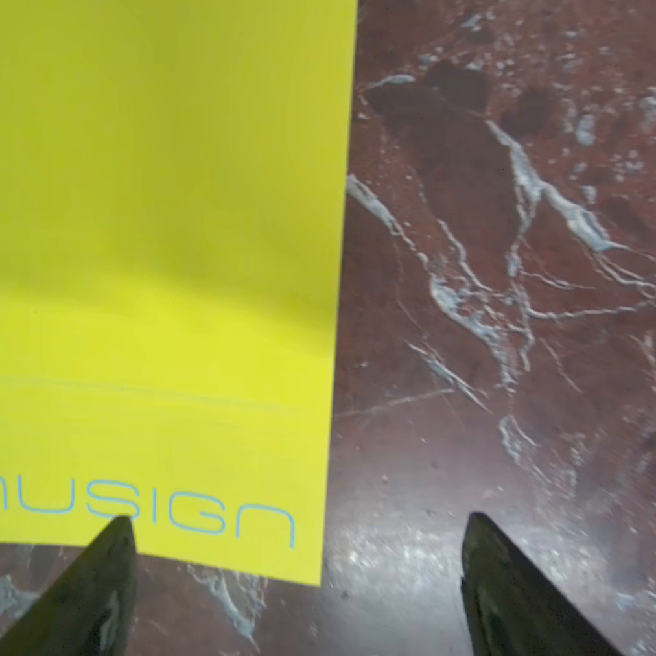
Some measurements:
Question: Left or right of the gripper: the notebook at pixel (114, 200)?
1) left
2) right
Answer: 1)

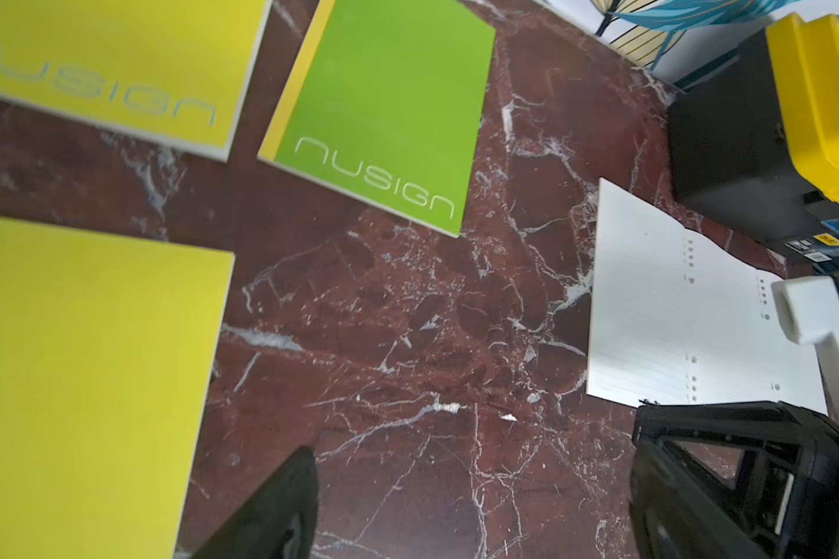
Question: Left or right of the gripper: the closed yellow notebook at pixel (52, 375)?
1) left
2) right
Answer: 1)

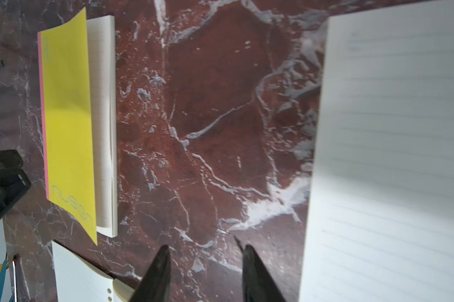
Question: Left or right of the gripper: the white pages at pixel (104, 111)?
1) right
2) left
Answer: 2)

